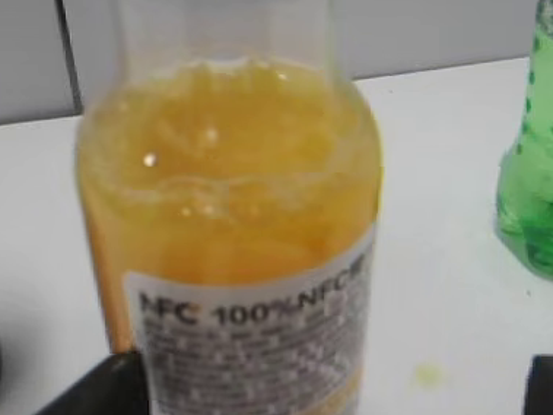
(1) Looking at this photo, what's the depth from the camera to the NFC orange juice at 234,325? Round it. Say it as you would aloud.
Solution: eleven centimetres
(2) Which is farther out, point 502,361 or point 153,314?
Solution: point 502,361
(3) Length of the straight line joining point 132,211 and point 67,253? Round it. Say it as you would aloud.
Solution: nineteen centimetres
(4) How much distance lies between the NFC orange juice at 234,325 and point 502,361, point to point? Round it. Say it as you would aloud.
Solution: sixteen centimetres
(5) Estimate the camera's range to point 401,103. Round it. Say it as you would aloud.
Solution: thirty-eight centimetres
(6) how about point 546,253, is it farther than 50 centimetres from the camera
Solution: no
